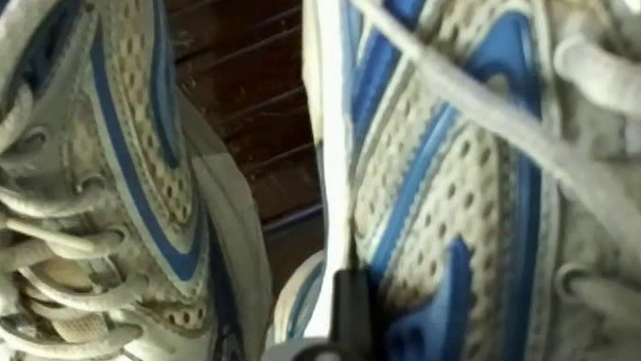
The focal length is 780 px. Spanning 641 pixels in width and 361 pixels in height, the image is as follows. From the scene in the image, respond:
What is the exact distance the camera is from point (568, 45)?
0.375 ft

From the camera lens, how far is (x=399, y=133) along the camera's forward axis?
0.444 ft

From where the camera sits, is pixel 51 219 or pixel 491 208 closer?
pixel 491 208

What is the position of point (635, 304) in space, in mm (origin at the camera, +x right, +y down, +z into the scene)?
(49, 19, 119)

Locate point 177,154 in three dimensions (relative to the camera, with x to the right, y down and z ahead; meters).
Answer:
(-0.038, -0.007, 0.211)

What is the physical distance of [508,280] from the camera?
0.12 metres

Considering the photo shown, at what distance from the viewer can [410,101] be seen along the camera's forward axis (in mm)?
132

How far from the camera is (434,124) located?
12.9cm

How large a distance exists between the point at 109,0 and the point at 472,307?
11.3 centimetres

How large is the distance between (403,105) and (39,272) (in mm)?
114

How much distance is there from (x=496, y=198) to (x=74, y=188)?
0.360 ft

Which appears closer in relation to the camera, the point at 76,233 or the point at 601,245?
the point at 601,245

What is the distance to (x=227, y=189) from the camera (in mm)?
247

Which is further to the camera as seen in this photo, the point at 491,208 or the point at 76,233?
the point at 76,233

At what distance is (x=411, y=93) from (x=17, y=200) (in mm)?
101

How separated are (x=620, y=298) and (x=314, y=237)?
0.33 meters

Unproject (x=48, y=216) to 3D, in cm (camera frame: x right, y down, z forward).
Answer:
(-6.4, 0.9, 18.7)

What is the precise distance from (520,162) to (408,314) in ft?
0.12

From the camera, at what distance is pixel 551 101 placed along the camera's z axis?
0.12 metres

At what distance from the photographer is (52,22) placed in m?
0.18

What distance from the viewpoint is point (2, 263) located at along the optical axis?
0.641 ft
